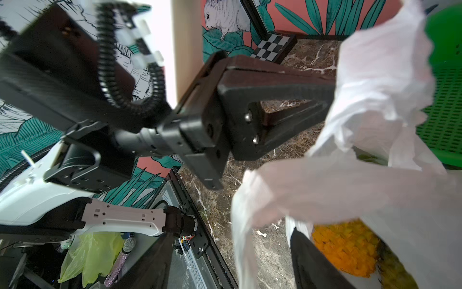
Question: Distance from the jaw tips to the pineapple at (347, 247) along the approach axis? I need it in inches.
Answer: Approximately 4.3 in.

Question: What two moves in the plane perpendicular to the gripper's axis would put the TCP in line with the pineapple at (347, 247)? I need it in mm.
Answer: It's 195 mm right and 168 mm down.

